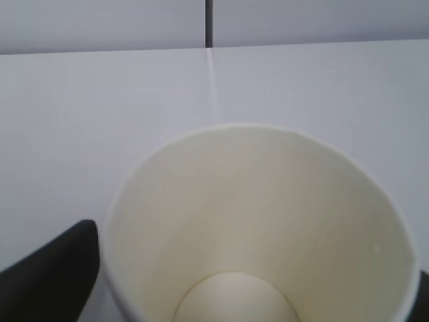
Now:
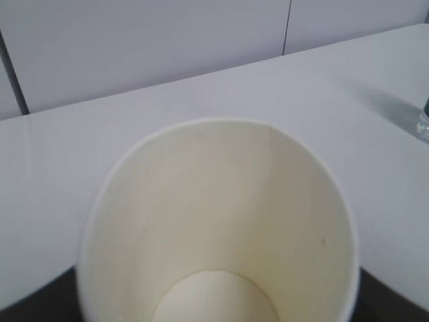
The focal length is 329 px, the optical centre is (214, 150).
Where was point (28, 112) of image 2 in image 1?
[211, 46]
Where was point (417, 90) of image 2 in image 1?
out of view
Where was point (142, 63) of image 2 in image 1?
[339, 12]
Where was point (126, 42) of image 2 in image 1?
out of view
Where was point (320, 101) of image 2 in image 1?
out of view
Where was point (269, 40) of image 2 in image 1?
out of view
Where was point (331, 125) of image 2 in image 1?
out of view
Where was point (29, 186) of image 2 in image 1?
[213, 111]
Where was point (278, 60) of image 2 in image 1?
out of view
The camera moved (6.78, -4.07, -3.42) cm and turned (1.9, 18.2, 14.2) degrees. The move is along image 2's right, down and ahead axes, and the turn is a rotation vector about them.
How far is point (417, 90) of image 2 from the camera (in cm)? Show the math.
In image 1: out of view, so can't triangulate
Depth ~ 43.0 cm
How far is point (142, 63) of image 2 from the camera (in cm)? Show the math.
In image 1: (339, 12)
Lens distortion: small
Corrected for the turn = (339, 12) rotated by (-1.9, -18.2, -14.2) degrees = (196, 19)
Disparity in x = 196 - 142 = 54 px
Pixels from centre = 196 - 214 = -18 px
Depth = (focal length * move right - pixels from centre * move ahead) / disparity = (329 * 6.78 - (-18) * (-3.42)) / 54 = (2230.62 - 61.56) / 54 = 2169.06 / 54 = 40.2 cm
